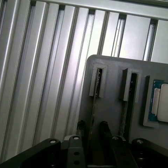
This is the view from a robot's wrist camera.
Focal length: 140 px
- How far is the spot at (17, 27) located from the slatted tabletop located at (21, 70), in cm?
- It comes to 5.8 centimetres.
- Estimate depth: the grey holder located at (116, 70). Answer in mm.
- That's 167 millimetres.
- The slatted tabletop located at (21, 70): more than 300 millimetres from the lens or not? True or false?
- False
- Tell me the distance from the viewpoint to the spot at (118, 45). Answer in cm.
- I'd say 17.9 centimetres.
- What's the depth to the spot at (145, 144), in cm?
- 9.5 centimetres, roughly.
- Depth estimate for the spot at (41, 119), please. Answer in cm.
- The depth is 18.2 centimetres.
